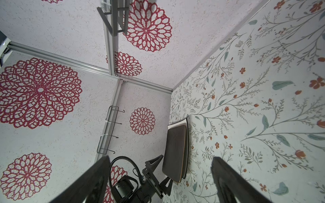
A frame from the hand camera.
I need to know: is the square white plate at pixel column 175, row 124 over 100 centimetres from the camera? No
The square black plate at pixel column 175, row 149 or pixel column 210, row 70: which one is farther away from the camera? The square black plate at pixel column 175, row 149, by depth.
Work out which of pixel column 166, row 41 and pixel column 291, row 187 is closer to the camera. Going with pixel column 291, row 187.
What's the camera's distance to pixel column 87, row 74? No need to be exact. Around 71 centimetres.
How far away from the viewer does pixel column 126, row 139 sit? No need to be exact. Roughly 68 centimetres from the viewpoint.
Between pixel column 72, row 157 and pixel column 33, row 17, what's closest to the camera? The nearer one is pixel column 33, row 17.
How far is the square black plate at pixel column 175, row 149 to the square white plate at pixel column 175, row 124? No need to be exact. approx 12 centimetres
